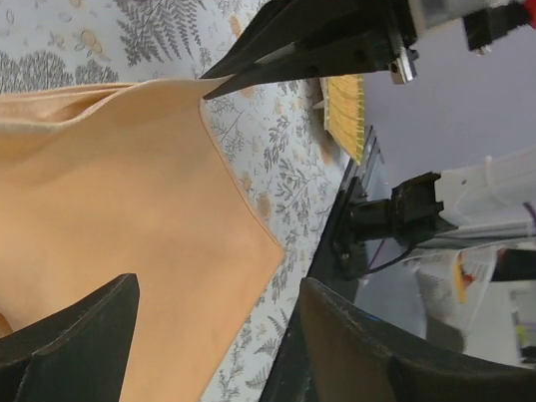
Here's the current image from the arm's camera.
Relative to the TCP, is the cloth at (x=41, y=184) off to the right? (Y/N)
N
What's the approach distance from the fingertips to the cloth at (x=41, y=184)? Tell me briefly.
About 7.6 cm, forward only.
